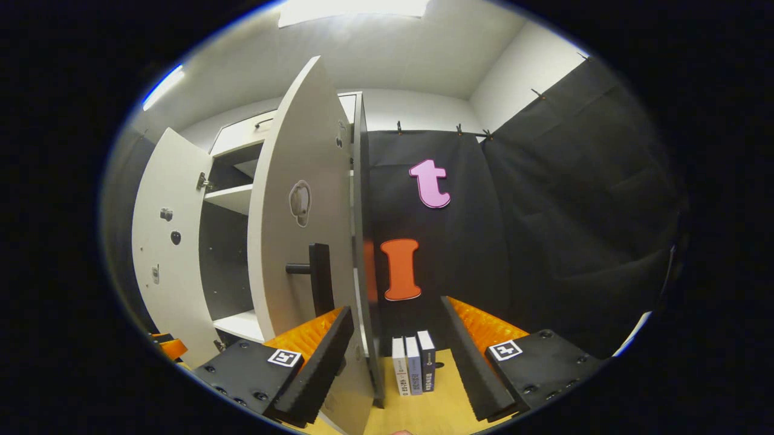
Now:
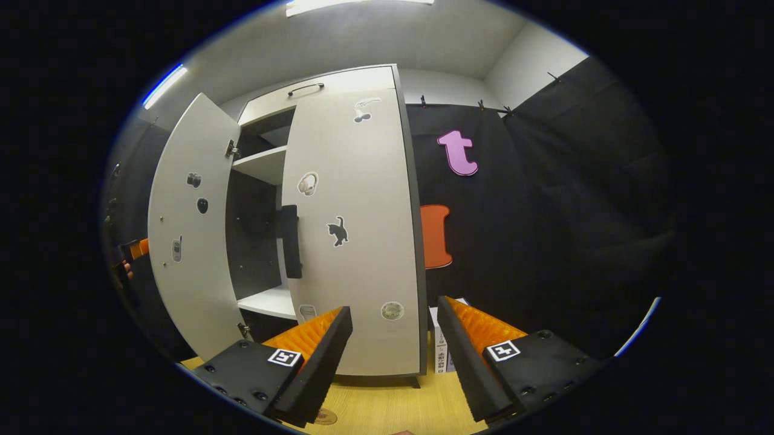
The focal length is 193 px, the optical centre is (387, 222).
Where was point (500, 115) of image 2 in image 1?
[479, 139]
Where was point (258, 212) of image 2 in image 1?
[230, 242]
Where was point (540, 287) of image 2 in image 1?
[516, 316]
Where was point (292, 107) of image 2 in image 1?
[261, 141]
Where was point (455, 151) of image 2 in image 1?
[427, 182]
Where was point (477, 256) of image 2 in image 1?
[446, 288]
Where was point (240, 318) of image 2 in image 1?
[216, 336]
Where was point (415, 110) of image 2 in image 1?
[390, 137]
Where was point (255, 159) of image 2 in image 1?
[224, 194]
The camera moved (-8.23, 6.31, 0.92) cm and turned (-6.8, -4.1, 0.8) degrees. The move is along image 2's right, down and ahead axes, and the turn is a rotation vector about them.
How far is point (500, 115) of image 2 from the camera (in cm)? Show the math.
Same point in image 1: (479, 139)
Lens distortion: too large to triangulate
Depth ≈ 94.2 cm
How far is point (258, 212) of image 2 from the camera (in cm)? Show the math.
Same point in image 1: (230, 242)
Lens distortion: too large to triangulate
Depth ≈ 58.9 cm
